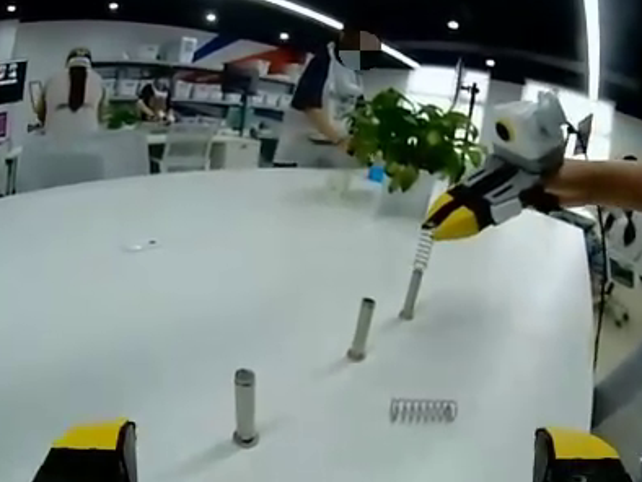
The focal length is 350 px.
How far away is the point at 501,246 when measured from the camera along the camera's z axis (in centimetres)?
74.4

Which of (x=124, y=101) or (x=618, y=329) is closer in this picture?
(x=618, y=329)

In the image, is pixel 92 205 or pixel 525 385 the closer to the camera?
pixel 525 385

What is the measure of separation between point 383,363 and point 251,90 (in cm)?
416.4

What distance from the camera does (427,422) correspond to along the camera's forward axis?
0.22 metres

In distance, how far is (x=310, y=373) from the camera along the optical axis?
26.6cm

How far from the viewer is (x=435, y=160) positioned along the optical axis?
2.736 ft

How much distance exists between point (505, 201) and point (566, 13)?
404.4 centimetres

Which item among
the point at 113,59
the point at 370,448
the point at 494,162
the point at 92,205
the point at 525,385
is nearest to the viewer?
the point at 370,448

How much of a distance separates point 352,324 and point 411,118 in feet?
2.16

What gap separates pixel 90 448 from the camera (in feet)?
0.23

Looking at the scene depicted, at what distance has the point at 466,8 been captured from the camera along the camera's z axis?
10.649 feet

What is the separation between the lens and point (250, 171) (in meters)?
1.26

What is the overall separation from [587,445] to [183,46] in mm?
5660

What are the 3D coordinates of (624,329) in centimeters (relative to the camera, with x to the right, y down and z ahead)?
(273.6, 73.7, 213.0)

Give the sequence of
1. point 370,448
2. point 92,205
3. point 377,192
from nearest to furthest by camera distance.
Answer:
point 370,448 < point 92,205 < point 377,192

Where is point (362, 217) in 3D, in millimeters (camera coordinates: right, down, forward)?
(95, -55, 791)

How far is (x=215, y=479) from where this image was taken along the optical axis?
0.16 m

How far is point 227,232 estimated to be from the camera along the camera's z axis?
572 mm

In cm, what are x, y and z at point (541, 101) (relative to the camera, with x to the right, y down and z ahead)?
(21.0, -14.2, 26.6)

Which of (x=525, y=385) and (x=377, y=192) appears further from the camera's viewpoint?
(x=377, y=192)

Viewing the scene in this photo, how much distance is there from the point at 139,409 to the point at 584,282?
2.674ft

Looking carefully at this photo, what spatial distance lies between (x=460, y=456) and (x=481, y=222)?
0.720ft
